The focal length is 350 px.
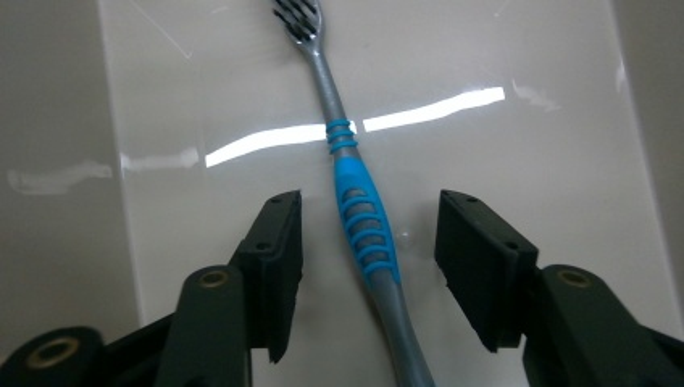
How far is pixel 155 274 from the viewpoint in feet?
0.39

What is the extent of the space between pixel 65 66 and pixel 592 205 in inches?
6.87

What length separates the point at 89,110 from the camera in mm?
112

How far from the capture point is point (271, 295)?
68 mm

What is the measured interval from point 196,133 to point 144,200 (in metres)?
0.03

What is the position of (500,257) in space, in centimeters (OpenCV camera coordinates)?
(3.0, 1.2, 6.7)

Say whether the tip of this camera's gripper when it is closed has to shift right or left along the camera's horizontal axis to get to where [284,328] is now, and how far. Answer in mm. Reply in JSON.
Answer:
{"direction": "left", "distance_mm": 22}

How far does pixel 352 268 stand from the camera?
0.12 m

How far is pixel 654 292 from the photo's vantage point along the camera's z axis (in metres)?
0.12

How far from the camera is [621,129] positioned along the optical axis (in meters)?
0.12

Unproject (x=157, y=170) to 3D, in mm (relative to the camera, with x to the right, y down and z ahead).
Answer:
(-64, -8, 122)

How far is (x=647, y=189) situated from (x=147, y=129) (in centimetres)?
17.4

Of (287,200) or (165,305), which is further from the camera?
(165,305)

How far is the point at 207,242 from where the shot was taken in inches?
4.71

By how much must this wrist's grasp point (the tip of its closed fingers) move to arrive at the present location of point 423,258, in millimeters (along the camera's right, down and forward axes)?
(17, 14, 3)

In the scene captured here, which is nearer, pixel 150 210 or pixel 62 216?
pixel 62 216

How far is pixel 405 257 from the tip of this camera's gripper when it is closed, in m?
0.02

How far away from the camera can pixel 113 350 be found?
0.182ft

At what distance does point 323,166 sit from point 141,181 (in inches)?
2.53

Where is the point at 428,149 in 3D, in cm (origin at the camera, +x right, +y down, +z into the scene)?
(2.9, -1.5, 11.8)

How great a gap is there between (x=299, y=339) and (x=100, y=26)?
0.418 feet

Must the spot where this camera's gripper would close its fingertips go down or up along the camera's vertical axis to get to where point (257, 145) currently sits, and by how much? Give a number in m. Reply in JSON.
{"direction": "up", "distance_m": 0.024}

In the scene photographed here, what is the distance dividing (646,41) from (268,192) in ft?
0.43

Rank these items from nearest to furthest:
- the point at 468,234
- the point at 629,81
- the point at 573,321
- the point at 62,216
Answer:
the point at 573,321, the point at 468,234, the point at 62,216, the point at 629,81

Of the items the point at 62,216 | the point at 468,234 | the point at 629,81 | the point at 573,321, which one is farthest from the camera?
the point at 629,81

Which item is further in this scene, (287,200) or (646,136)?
(646,136)

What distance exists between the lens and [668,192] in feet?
0.37
